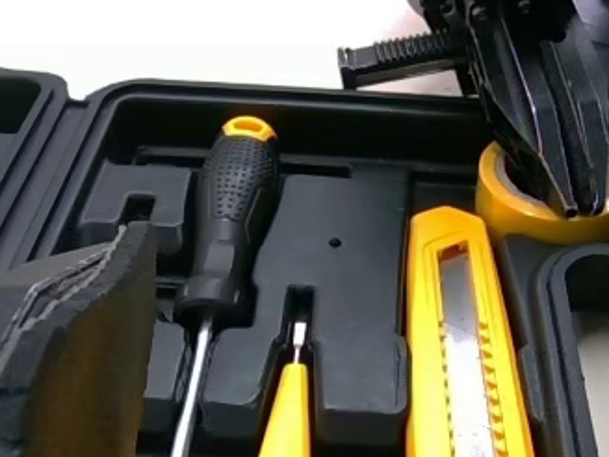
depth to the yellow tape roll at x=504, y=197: 220 millimetres
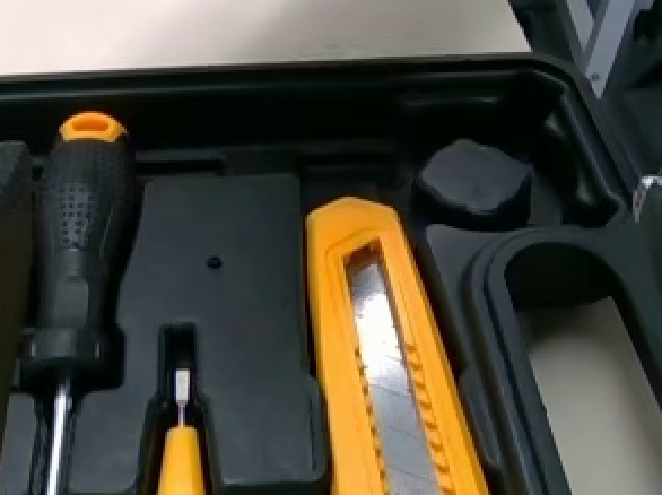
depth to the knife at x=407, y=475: 167 millimetres
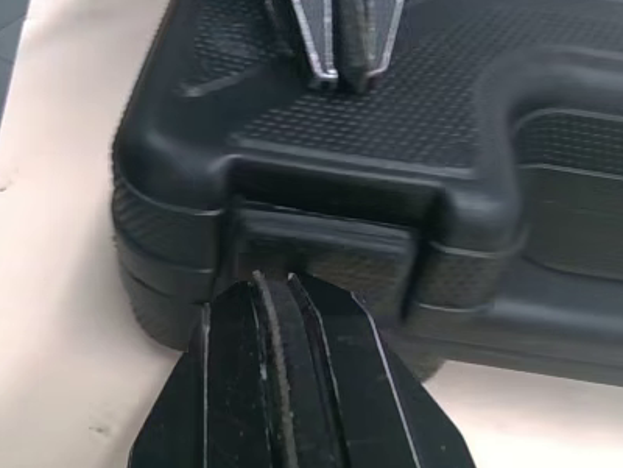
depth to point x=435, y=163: 98 millimetres
